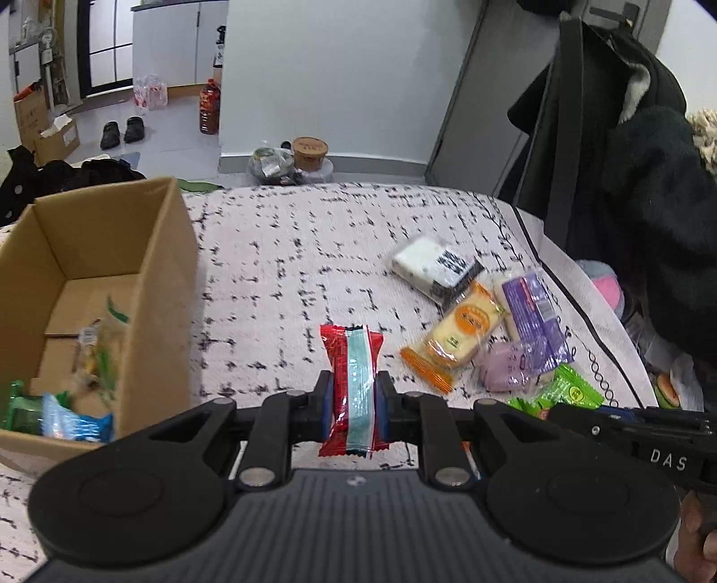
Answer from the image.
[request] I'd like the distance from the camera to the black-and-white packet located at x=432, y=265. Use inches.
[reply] 11.2 inches
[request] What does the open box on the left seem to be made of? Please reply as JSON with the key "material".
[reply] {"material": "cardboard"}
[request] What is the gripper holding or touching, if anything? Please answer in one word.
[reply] Packet
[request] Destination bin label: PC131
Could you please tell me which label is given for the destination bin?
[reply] The label is PC131.
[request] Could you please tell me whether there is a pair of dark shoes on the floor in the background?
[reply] Yes, there is a pair of dark shoes on the floor.
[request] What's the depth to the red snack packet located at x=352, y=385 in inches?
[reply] 5.2 inches
